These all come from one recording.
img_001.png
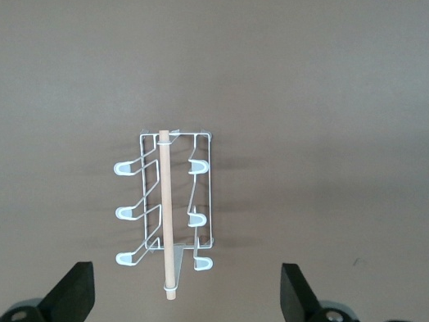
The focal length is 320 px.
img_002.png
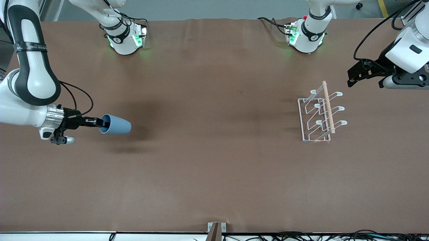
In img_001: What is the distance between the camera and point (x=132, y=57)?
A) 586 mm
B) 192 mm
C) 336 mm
A) 586 mm
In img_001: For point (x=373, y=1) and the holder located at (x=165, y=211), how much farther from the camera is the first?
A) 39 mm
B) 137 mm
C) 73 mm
B) 137 mm
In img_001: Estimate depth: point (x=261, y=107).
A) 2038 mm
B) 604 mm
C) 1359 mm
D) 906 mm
B) 604 mm
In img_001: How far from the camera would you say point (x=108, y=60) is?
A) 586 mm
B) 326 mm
A) 586 mm
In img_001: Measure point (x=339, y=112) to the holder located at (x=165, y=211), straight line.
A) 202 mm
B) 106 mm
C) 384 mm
C) 384 mm
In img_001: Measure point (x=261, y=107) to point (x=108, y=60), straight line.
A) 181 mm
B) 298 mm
B) 298 mm
